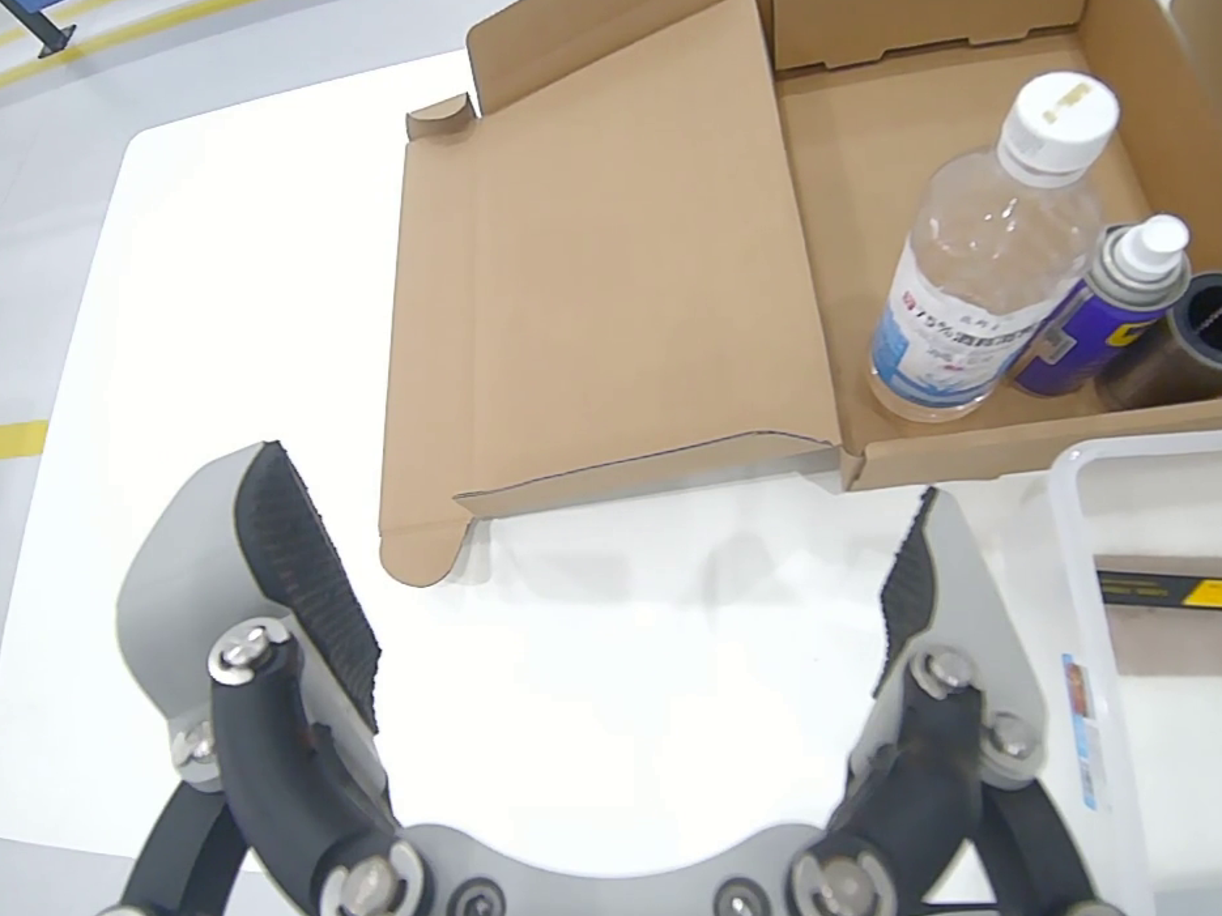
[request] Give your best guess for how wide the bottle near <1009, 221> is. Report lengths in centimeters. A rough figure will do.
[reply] Something like 6 cm.
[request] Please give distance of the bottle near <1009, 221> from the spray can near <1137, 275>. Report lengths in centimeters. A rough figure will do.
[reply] Looks like 8 cm.
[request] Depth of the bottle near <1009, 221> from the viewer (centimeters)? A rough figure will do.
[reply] The camera is 21 cm from the bottle near <1009, 221>.
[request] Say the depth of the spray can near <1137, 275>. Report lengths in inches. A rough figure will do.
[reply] It's about 10 in away.
